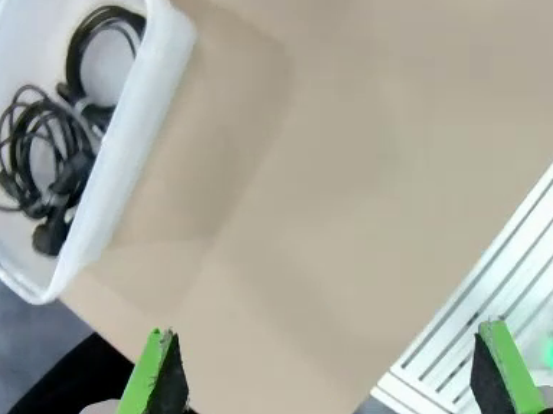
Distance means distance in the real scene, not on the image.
> Measure point (x=23, y=308) to point (x=202, y=255), straight line.
66.5 inches or so.
> How much farther into the scene does point (x=258, y=331) lie than point (x=308, y=45)?
By about 3.1 inches.
> Give me the depth of point (x=202, y=255).
Close to 21.9 inches.
> How far is point (x=23, y=308) from me, looking through this camera?
I'd estimate 75.3 inches.
> If I'm looking through this camera, how far away is point (x=547, y=94)?
Roughly 16.4 inches from the viewpoint.
> What depth would a depth sensor at the camera report for point (x=498, y=413)?
Around 4.3 inches.
> Say the depth of point (x=19, y=246).
About 21.4 inches.
